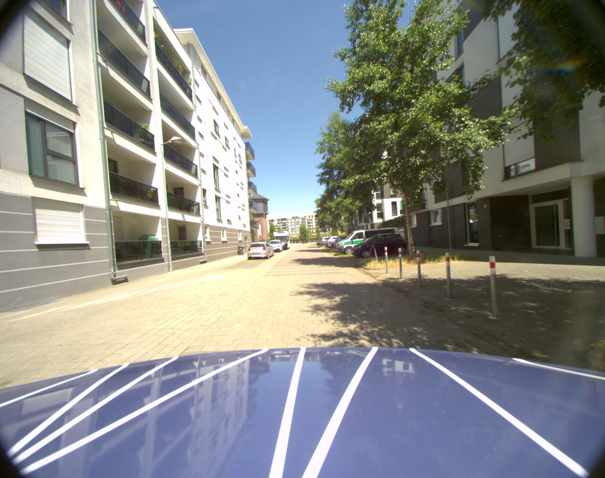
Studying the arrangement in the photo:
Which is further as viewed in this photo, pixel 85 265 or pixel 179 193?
pixel 179 193

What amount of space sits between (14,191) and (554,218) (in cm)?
2076

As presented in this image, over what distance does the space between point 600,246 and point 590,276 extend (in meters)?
5.55

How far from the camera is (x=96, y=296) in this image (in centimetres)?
719

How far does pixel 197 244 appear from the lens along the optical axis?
16.1 meters

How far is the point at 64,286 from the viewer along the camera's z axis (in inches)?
263

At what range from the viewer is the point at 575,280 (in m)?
5.49

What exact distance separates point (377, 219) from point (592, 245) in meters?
23.2

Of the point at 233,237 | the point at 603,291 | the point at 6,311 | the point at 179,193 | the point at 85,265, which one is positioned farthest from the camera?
the point at 233,237

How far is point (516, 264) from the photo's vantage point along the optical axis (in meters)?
8.06

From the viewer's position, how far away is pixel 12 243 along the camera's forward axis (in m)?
5.53

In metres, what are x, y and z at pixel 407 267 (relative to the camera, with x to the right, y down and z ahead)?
(4.65, 1.15, 9.51)

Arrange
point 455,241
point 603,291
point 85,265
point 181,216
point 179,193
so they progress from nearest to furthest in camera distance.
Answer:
point 603,291, point 85,265, point 181,216, point 455,241, point 179,193

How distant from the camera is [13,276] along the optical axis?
553cm

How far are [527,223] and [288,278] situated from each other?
13573 mm

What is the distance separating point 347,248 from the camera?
17063 millimetres

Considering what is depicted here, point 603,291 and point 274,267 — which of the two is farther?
point 274,267

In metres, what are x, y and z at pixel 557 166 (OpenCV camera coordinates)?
(9.74, -2.86, 8.14)

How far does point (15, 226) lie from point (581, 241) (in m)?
18.3

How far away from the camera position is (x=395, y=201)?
30368 millimetres

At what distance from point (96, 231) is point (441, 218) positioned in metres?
20.1

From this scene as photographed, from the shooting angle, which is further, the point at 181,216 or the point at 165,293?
the point at 181,216

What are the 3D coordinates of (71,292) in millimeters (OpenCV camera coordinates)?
(-7501, 1638, 6860)
